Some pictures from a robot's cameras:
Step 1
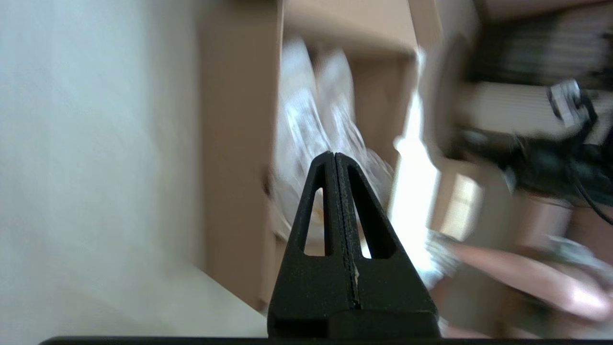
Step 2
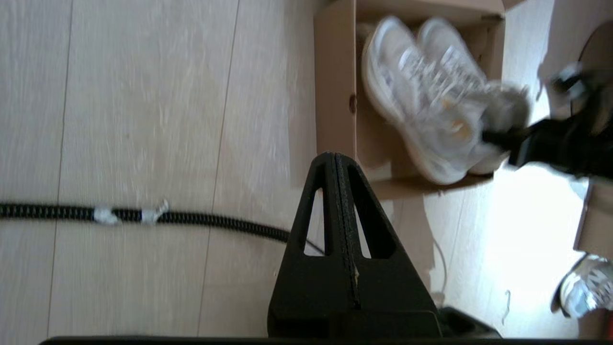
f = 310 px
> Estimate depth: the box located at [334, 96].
approx. 48.9 centimeters
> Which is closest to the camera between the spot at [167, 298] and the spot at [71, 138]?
the spot at [71, 138]
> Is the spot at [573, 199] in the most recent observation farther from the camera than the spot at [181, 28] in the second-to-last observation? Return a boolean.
true
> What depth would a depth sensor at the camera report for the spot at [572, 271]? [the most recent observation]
approx. 106.7 centimeters
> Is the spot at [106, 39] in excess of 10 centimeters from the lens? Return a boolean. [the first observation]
true
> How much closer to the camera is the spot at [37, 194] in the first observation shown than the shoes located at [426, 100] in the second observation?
23.6 centimeters
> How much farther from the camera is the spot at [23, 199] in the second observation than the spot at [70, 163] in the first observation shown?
12.3 centimeters
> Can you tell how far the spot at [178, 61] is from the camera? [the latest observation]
approx. 44.9 centimeters
